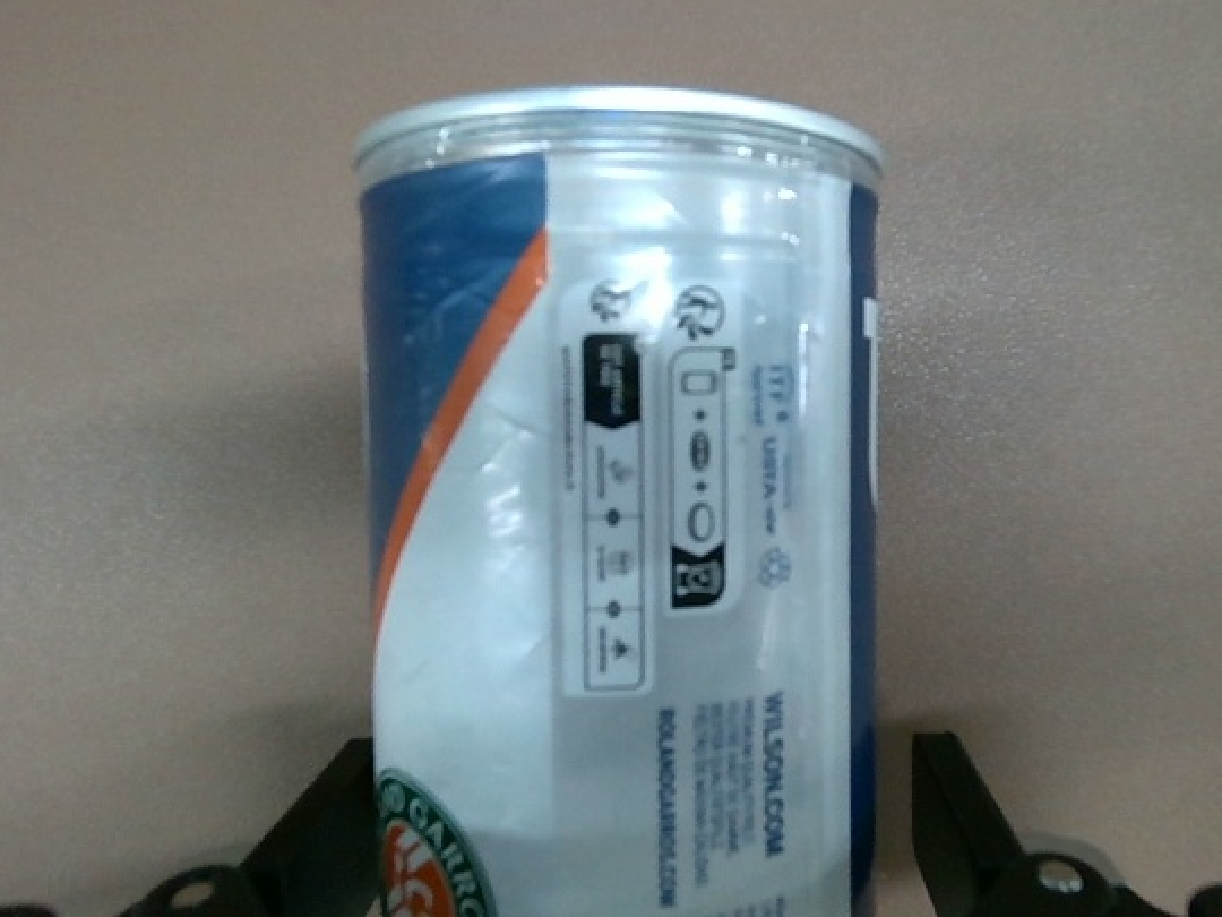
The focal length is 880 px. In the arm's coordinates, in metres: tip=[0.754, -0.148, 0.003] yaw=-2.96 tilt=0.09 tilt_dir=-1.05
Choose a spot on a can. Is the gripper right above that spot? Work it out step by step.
Can: at (627, 472)
Going straight down, the gripper lands at: (656, 750)
Error right in the picture ≈ 0.002 m
Error up in the picture ≈ 0.057 m
Picture right, in the arm's axes = (cos(yaw), sin(yaw)) = (cos(-2.96), sin(-2.96)) = (-0.984, -0.181)
Picture up, in the arm's axes = (-sin(yaw), cos(yaw)) = (0.181, -0.984)
Move = error right × picture right + error up × picture up = 0.002 × (-0.984, -0.181) + 0.057 × (0.181, -0.984) = (0.008, -0.056) m
Goal = tip + move = (0.754, -0.148) + (0.008, -0.056) = (0.762, -0.204) m
Distance to move = √(0.008² + (-0.056)²) = 0.057 m
Lined up (within 0.02 m)? 0.057 ≥ 0.02, so no
